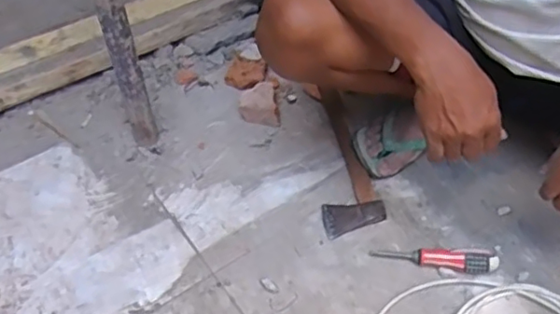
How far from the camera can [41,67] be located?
3.622ft

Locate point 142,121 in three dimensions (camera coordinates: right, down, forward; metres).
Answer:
(-0.231, -0.060, 1.000)

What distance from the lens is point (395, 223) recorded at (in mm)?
936

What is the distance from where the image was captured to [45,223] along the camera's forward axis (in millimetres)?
944

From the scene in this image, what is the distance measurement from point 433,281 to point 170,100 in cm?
59.1

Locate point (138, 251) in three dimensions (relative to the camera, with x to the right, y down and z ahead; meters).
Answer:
(-0.216, 0.144, 0.917)

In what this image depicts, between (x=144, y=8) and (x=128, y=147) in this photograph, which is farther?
(x=144, y=8)

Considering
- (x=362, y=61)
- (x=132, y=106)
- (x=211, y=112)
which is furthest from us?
(x=211, y=112)

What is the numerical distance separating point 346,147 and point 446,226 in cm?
21.3

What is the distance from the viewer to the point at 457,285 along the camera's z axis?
2.813 ft

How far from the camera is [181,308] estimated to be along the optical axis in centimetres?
85.3

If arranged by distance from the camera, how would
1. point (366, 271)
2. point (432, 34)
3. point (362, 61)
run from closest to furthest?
point (432, 34)
point (362, 61)
point (366, 271)

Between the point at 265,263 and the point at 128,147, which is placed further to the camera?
the point at 128,147

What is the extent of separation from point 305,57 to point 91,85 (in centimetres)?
55.4

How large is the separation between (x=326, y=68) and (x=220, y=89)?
1.273ft

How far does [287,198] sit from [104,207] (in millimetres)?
298

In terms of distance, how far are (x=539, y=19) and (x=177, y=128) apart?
0.626 m

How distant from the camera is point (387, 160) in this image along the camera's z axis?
3.266ft

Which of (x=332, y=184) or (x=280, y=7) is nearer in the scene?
(x=280, y=7)

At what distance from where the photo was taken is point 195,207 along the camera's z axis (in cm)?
97.1

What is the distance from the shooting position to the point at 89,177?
102.0 cm

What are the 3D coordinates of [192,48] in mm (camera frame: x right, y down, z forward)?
(-179, -222, 1215)

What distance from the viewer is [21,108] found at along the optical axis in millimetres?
1119
